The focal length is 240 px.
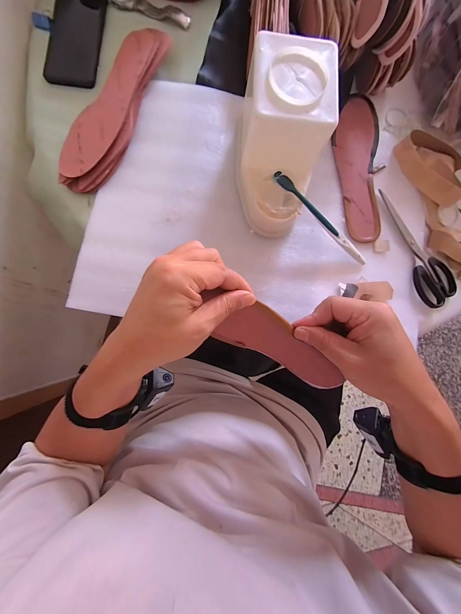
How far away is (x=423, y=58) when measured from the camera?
0.418 m

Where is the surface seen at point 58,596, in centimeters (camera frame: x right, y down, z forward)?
(-12.6, 21.1, 17.8)

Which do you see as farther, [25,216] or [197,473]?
[25,216]

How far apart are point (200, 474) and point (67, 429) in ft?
0.531

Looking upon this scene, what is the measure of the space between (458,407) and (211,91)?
1499 millimetres

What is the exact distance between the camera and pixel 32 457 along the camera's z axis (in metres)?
0.268

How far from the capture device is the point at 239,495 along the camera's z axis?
0.974 ft

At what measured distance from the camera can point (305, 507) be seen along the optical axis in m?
0.335

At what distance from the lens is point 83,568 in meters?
0.196

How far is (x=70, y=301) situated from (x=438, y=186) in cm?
57.7

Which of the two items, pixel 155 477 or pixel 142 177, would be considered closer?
pixel 155 477

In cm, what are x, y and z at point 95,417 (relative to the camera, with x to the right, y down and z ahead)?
(-13.9, 11.5, 25.3)

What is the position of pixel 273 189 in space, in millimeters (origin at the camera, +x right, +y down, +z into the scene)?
(60, -165, 343)

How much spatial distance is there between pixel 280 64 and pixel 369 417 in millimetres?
430

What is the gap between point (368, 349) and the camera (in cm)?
22.4

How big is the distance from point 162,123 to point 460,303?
54.8cm

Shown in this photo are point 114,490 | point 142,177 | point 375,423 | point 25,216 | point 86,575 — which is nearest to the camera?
point 86,575

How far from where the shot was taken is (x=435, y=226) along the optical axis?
0.403 m

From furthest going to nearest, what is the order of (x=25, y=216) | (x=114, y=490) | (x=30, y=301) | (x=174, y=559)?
(x=30, y=301) > (x=25, y=216) > (x=114, y=490) > (x=174, y=559)

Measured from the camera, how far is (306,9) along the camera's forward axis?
36.9cm

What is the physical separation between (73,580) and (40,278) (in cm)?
54.6

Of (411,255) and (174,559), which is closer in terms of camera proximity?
(174,559)

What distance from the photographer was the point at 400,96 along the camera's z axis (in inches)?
16.58
